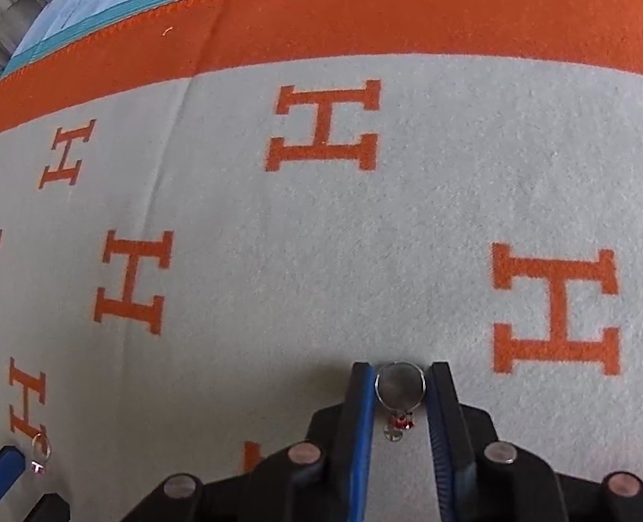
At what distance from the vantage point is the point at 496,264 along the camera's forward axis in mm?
128

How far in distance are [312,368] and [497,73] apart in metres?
0.138

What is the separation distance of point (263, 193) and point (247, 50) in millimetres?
87

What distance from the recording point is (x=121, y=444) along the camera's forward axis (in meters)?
0.153

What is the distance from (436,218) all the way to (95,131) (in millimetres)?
202

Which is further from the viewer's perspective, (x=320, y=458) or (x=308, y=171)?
(x=308, y=171)

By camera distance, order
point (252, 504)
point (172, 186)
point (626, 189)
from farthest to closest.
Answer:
point (172, 186), point (626, 189), point (252, 504)

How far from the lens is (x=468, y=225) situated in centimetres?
13.4

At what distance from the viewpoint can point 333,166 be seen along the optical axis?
155mm

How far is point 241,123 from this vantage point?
174 mm

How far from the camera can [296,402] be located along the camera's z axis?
0.444ft

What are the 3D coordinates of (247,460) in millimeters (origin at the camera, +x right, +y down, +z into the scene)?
(-30, 72, 135)

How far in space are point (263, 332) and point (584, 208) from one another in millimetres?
125

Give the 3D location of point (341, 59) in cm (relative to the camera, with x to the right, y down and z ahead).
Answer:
(0.6, -9.1, 16.9)

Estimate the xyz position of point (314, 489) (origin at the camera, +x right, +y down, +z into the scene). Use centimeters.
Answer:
(-0.3, 4.7, 7.5)

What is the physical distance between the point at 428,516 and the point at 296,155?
0.142m

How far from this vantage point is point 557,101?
0.444 feet

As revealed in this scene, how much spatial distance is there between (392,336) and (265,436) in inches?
2.28

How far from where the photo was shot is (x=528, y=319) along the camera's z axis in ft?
0.393

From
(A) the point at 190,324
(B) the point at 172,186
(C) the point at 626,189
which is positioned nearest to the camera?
(C) the point at 626,189

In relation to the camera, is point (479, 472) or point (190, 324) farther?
point (190, 324)

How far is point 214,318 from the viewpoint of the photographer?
0.502 ft

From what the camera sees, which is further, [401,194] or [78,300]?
[78,300]
